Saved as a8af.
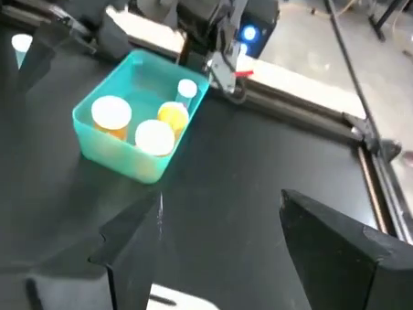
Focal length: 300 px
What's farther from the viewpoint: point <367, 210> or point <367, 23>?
point <367, 23>

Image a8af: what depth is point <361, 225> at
77 millimeters

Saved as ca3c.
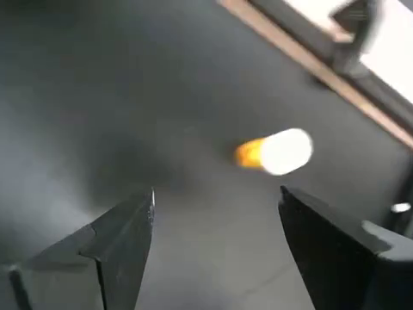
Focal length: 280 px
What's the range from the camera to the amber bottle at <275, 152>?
190 millimeters

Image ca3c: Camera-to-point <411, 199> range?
279 millimeters

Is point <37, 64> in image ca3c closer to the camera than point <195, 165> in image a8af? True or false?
true

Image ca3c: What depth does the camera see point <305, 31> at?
250 millimeters

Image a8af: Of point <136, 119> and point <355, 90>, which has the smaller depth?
point <136, 119>

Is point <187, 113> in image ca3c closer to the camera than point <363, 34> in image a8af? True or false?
true

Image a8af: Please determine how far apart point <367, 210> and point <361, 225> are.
458 millimeters

